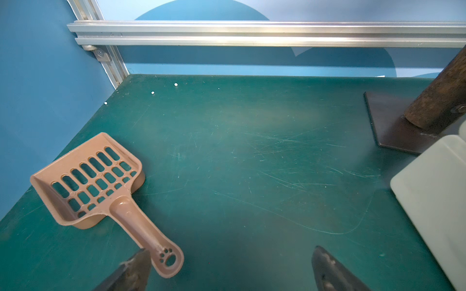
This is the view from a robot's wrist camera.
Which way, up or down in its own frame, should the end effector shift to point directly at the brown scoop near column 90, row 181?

down

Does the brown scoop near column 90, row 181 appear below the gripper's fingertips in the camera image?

no

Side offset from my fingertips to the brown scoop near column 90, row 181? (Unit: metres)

0.169 meters left

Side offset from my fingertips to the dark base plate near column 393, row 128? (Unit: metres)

0.248 meters right

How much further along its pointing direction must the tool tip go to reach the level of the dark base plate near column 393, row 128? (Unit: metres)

0.175 meters

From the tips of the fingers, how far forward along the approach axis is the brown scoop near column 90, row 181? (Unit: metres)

0.102 meters

